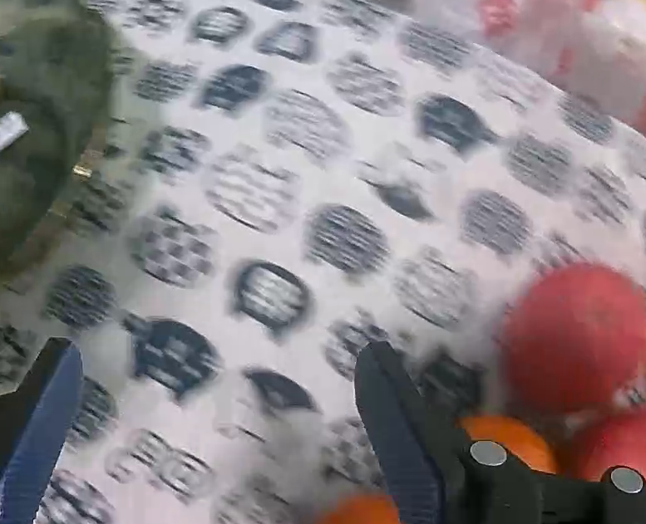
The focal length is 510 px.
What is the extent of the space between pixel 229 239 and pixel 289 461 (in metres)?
0.105

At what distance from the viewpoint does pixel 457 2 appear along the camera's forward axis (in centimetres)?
58.5

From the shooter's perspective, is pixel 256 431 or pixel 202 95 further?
pixel 202 95

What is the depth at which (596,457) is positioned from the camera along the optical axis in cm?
18.4

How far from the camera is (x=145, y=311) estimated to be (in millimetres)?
215

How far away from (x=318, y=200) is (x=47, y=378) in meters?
0.175

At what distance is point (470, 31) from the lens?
1.968 feet

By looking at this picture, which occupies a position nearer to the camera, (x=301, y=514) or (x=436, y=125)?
(x=301, y=514)

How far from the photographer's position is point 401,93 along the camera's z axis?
0.271 m

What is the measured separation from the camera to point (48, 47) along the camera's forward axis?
289mm

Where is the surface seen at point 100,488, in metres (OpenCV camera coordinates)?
(-0.091, 0.101, 0.192)

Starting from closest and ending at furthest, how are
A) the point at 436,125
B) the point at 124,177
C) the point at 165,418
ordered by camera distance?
1. the point at 165,418
2. the point at 124,177
3. the point at 436,125

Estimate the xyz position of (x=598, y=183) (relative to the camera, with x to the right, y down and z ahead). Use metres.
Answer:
(0.158, -0.040, 0.259)

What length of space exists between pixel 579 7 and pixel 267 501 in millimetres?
626

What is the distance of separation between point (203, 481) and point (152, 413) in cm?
3.8

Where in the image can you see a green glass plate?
[65,50]

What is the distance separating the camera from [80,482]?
0.190 m

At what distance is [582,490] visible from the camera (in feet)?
0.251
